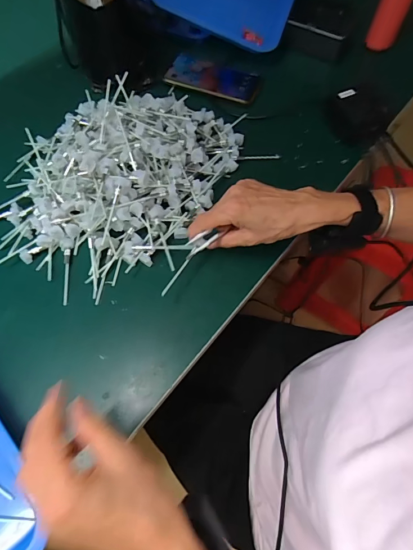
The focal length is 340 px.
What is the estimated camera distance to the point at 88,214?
0.446 m

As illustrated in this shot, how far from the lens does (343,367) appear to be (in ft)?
1.070

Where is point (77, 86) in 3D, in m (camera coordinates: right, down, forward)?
(-0.258, -0.378, 0.671)

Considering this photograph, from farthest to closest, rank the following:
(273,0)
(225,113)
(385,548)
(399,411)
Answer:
(273,0)
(225,113)
(399,411)
(385,548)

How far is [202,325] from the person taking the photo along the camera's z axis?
0.420 m

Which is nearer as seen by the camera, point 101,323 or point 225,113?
point 101,323

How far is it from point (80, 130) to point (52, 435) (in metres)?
0.422

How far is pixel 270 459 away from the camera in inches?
17.54

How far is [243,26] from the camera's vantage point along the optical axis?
71.8cm

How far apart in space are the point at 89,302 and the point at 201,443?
29.6 cm

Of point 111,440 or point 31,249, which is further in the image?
point 31,249

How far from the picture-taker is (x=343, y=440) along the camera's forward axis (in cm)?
26.9

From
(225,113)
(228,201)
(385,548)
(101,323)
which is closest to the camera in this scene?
(385,548)

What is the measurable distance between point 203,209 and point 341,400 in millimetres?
293

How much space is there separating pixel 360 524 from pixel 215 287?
275 mm

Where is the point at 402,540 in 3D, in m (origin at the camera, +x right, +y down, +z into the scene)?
(0.113, 0.153, 0.202)

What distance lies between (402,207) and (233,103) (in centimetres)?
34.6

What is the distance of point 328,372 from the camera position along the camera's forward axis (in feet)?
1.149

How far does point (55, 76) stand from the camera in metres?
0.660

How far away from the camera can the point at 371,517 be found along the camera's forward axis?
0.223 meters

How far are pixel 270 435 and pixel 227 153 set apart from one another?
405mm

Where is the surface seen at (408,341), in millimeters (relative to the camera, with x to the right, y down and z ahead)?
(160, 52, 274)

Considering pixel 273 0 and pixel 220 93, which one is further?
pixel 273 0
